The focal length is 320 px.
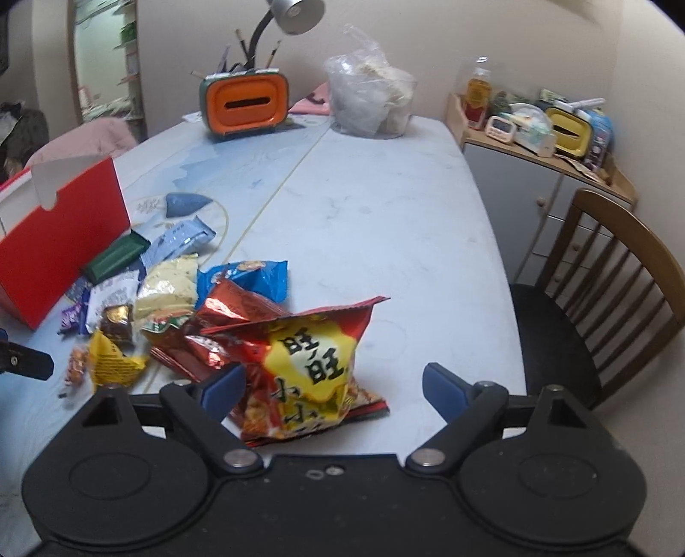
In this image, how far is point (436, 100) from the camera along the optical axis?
2.886 ft

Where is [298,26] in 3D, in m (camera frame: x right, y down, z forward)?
(-0.100, -0.697, 0.617)

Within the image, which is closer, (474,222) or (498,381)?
(498,381)

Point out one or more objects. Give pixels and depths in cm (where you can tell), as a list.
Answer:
- pink jacket [86, 141]: 80.7 cm
- clear plastic bag [373, 103]
- lamp [298, 14]
- cluttered cabinet [540, 133]: 63.1 cm
- wooden chair [608, 274]: 62.5 cm

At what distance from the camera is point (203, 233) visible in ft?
1.06

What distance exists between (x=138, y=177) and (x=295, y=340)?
0.53 metres

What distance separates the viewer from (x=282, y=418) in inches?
6.45

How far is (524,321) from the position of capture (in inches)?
27.59

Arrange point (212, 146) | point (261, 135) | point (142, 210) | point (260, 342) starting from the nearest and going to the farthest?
point (260, 342) < point (142, 210) < point (212, 146) < point (261, 135)

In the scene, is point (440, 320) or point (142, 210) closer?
point (440, 320)

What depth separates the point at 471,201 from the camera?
459 millimetres

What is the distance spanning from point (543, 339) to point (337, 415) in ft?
2.29

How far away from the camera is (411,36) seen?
0.75 meters

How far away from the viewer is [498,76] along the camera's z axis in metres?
0.76

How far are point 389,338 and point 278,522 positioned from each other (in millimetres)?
228

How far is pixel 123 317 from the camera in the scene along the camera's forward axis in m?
0.23

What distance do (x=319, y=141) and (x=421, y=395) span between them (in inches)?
22.17

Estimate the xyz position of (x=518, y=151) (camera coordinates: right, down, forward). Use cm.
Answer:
(46.1, -35.6, 65.6)
